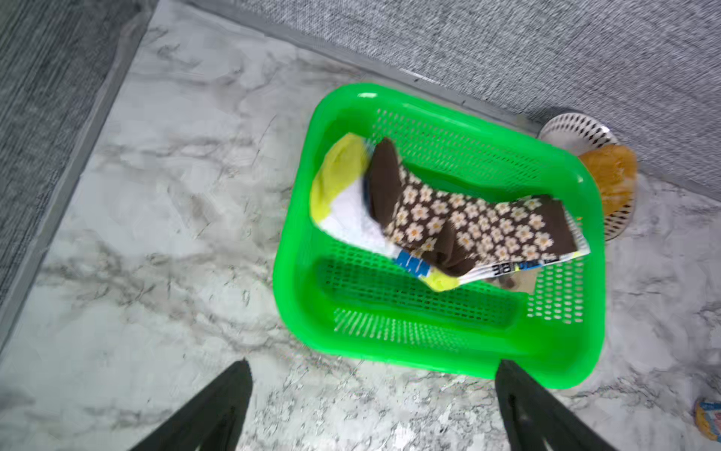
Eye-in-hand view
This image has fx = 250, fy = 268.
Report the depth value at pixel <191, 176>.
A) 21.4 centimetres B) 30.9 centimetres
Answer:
B
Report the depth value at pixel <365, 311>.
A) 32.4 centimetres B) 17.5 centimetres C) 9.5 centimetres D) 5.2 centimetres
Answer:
A
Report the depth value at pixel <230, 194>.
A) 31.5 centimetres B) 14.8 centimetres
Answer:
A
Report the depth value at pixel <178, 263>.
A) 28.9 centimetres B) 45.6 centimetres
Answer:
A
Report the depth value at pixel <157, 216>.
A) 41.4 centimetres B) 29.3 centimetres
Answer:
B
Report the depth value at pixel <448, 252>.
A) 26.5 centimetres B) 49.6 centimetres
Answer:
A
